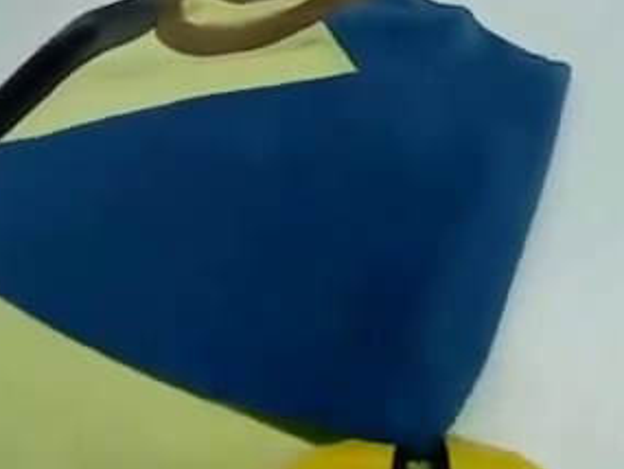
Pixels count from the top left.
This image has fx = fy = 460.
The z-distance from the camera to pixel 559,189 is 139 millimetres.
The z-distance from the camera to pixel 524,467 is 82 millimetres.
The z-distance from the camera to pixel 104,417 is 149 millimetres.
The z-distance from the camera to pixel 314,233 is 152 millimetres.
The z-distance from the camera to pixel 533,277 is 129 millimetres.
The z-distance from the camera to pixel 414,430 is 113 millimetres.
